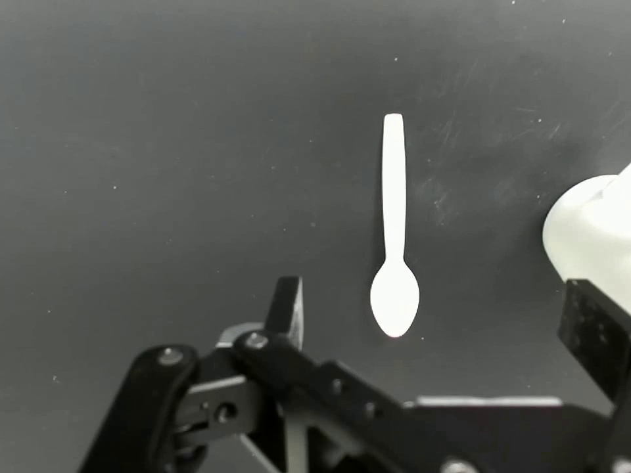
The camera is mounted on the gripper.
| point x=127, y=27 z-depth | 26.1 centimeters |
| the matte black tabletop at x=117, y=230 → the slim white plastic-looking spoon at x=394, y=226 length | 17.5 centimeters |
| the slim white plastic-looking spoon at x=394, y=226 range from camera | 30.0 centimeters |
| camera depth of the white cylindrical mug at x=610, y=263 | 21.8 centimeters |
